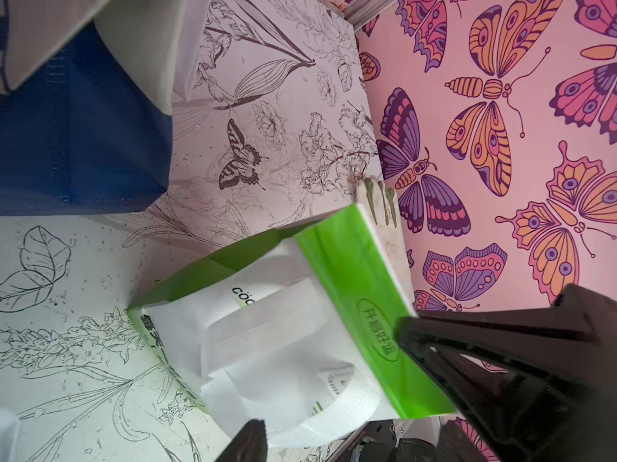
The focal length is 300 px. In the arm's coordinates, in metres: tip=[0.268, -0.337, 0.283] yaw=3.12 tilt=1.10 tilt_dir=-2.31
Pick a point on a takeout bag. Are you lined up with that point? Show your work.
Takeout bag: pixel (271, 324)
Going straight down, the gripper lands at: (100, 387)
Error right in the image ≈ 0.019 m
Error up in the image ≈ 0.038 m
Image right, in the arm's axes = (cos(yaw), sin(yaw)) = (cos(3.12), sin(3.12)) = (-1.000, 0.022)
Image up, in the arm's axes = (-sin(yaw), cos(yaw)) = (-0.022, -1.000)
Move = error right × image right + error up × image up = 0.019 × (-1.000, 0.022) + 0.038 × (-0.022, -1.000) = (-0.020, -0.038) m
Target = tip + move = (0.268, -0.337) + (-0.020, -0.038) = (0.248, -0.375) m
Distance to move = √((-0.020)² + (-0.038)²) = 0.043 m
Lined up (within 0.02 m)? 0.043 ≥ 0.02, so no
